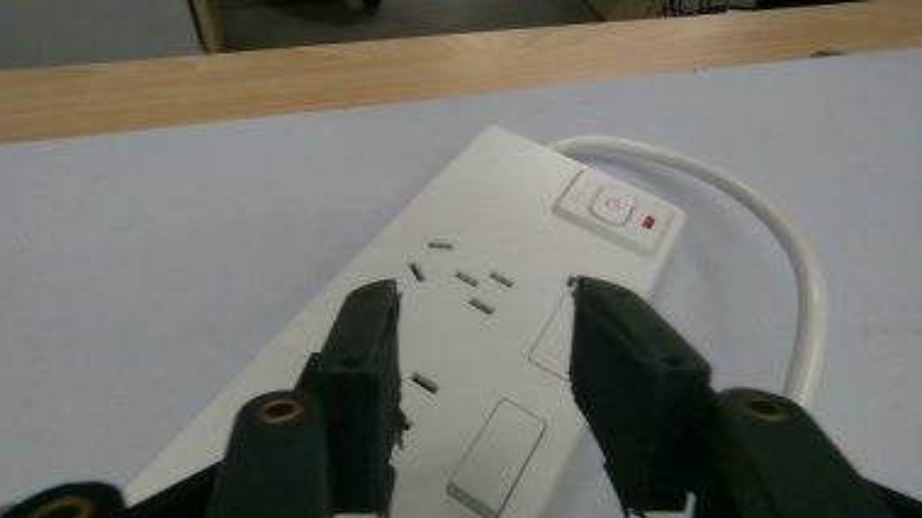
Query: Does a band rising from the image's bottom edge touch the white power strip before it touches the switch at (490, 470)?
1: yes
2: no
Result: 2
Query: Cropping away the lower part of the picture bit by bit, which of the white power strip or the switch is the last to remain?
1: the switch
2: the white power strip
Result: 2
